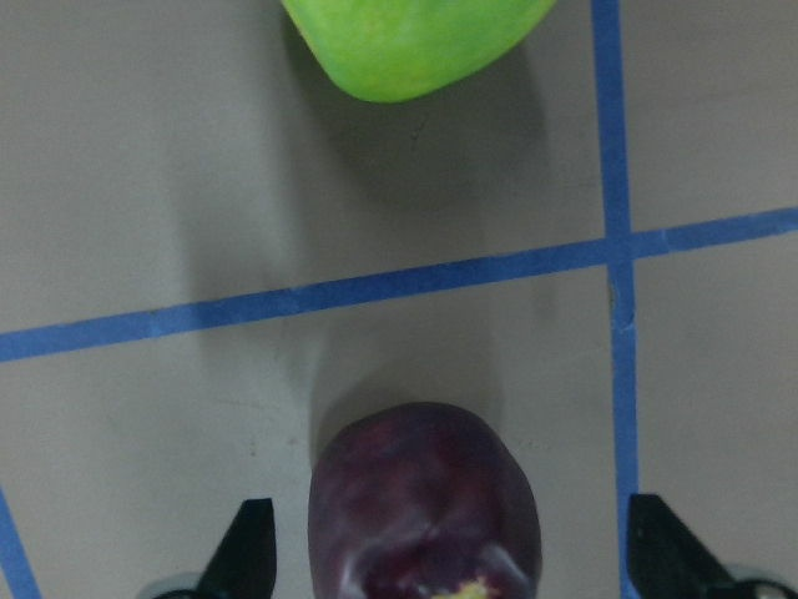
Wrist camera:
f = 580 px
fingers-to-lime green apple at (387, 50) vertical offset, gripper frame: Up: 12 cm.
